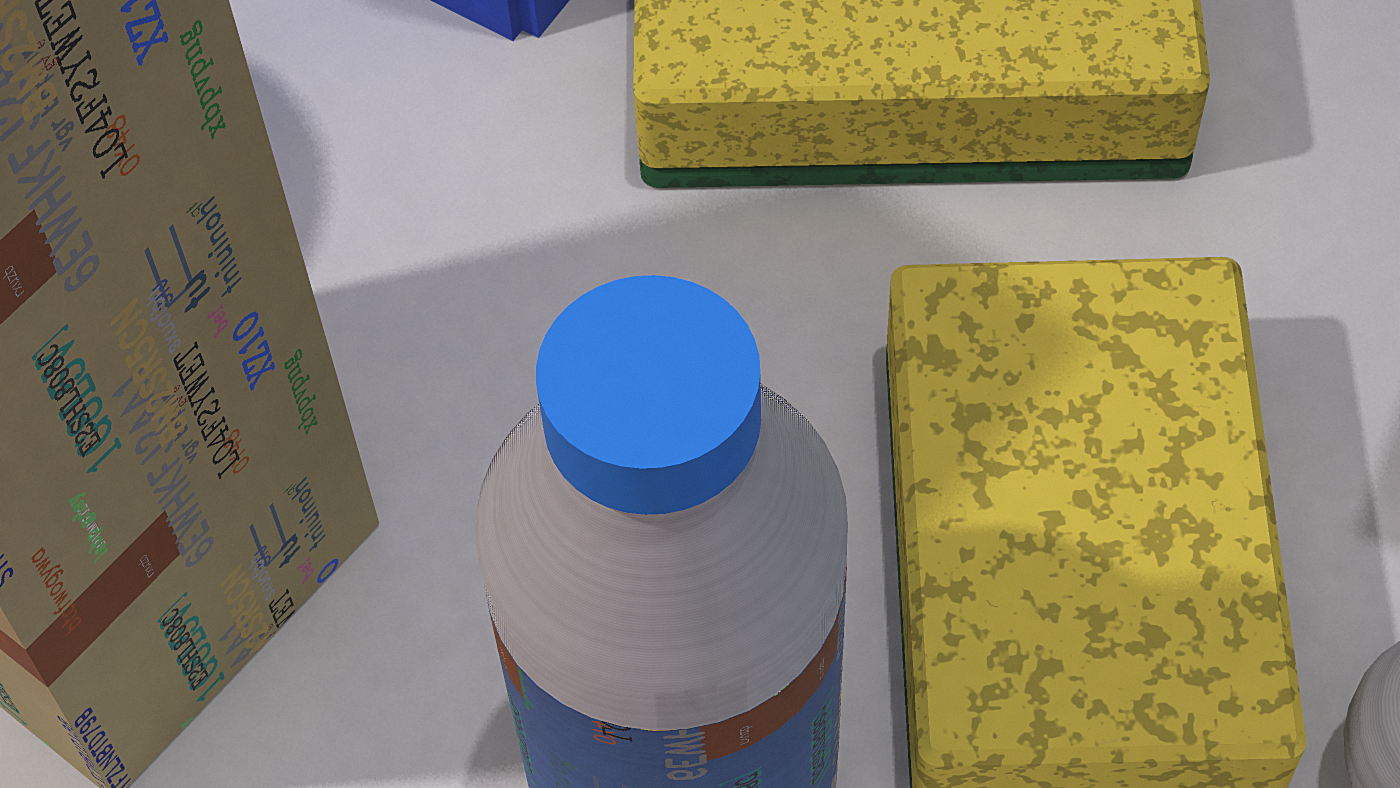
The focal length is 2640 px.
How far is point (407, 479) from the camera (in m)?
0.506
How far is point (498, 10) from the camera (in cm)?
55.2
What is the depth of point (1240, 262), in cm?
52.6
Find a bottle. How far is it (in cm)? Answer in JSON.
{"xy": [665, 556], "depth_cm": 36.3}
